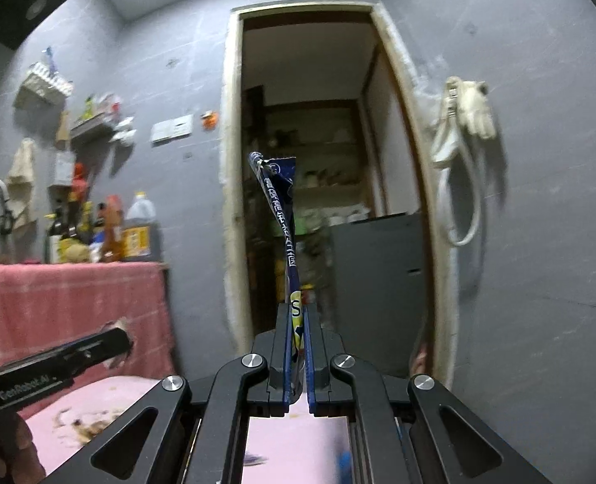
(1) Of point (487, 289) and the dark blue snack wrapper at (282, 200), which lies nearer to the camera?
Solution: The dark blue snack wrapper at (282, 200)
(2) I want the one farther from the camera, point (266, 73) or point (296, 45).
Solution: Point (266, 73)
(3) How far back from the lens is point (310, 198) in millimetres? Write numbers in words.
Solution: Two thousand one hundred eight millimetres
(4) How far away does point (427, 179) sit from the point where this was shot in millimetres? Write numbers in words.
Solution: Eight hundred eleven millimetres
(5) How far apart are point (481, 228) and point (266, 73) in real space, point to point in millimetres? Write numbers in words.
Solution: One thousand eight hundred fourteen millimetres
(6) Please determine whether point (481, 228) is closer to the camera than point (302, 310).
Solution: No
